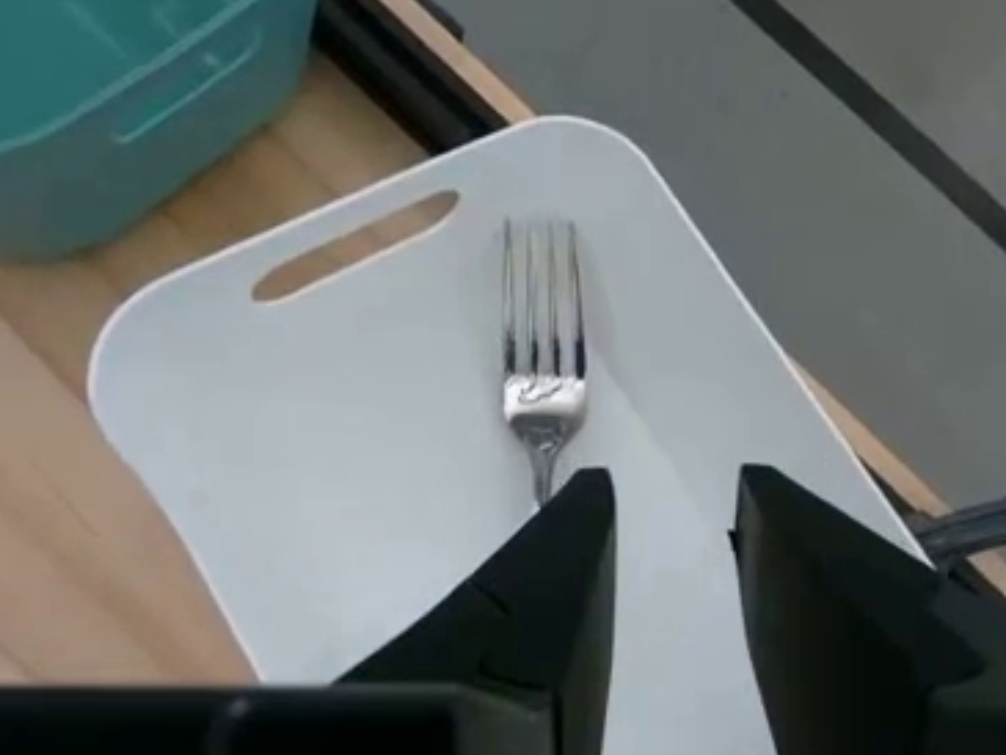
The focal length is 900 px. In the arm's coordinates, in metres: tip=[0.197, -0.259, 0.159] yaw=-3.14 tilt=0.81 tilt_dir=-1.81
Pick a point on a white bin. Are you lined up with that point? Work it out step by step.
White bin: pixel (318, 436)
Where the gripper would land if lowered vertically: (502, 638)
Gap right in the image ≈ -0.056 m
Gap up in the image ≈ 0.052 m
Image right, in the arm's axes = (cos(yaw), sin(yaw)) = (cos(-3.14), sin(-3.14)) = (-1.000, -0.002)
Image up, in the arm's axes = (-sin(yaw), cos(yaw)) = (0.002, -1.000)
Move = gap right * image right + gap up * image up = -0.056 * (-1.000, -0.002) + 0.052 * (0.002, -1.000) = (0.056, -0.052) m
Goal = tip + move = (0.197, -0.259) + (0.056, -0.052) = (0.253, -0.311) m
Distance to move = sqrt(0.056^2 + (-0.052)^2) = 0.076 m
Lined up (within 0.02 m)? 0.076 >= 0.02, so no
